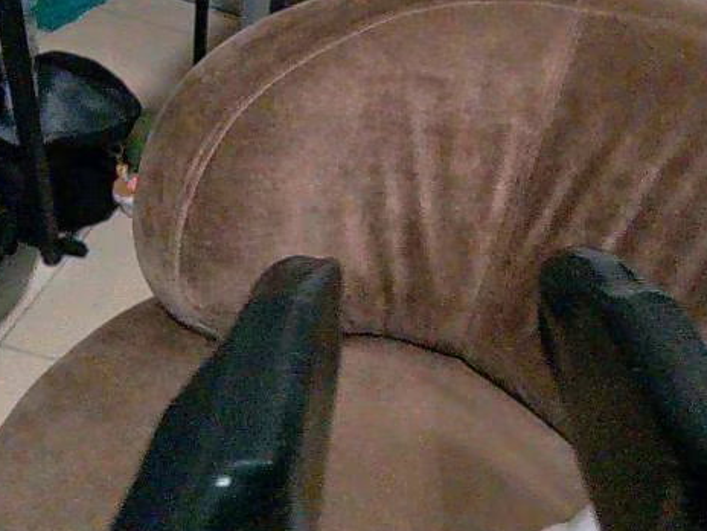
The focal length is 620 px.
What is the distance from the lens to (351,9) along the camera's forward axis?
1.664 ft

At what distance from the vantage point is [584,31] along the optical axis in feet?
1.659

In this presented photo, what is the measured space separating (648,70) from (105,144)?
0.909m

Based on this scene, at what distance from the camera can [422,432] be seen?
0.554 m

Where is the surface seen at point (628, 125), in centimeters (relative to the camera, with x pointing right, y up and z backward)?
(22.4, 11.3, -49.1)

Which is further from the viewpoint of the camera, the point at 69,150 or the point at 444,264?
the point at 69,150

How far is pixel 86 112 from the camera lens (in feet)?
3.590

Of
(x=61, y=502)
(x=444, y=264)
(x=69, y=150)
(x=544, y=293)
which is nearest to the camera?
(x=544, y=293)

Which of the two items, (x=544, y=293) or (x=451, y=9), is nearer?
(x=544, y=293)

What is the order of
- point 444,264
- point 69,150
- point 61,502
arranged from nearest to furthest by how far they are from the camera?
point 61,502, point 444,264, point 69,150

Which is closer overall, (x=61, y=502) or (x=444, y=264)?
(x=61, y=502)

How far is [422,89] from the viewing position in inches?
19.73

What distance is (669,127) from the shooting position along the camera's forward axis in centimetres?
47.9

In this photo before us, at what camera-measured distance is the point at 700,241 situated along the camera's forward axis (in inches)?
18.65

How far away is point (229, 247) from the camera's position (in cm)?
51.5

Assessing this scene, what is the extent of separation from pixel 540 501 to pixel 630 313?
51.1 centimetres

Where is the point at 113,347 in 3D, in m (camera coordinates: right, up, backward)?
(-0.213, -0.072, -0.577)

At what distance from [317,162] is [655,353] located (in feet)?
1.471

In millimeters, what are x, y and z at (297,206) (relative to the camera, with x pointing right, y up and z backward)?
(-45, 48, -511)

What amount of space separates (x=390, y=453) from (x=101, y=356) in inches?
10.43

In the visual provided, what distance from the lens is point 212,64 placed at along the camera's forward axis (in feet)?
1.649

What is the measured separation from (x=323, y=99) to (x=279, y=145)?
50mm

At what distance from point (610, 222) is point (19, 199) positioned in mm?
918
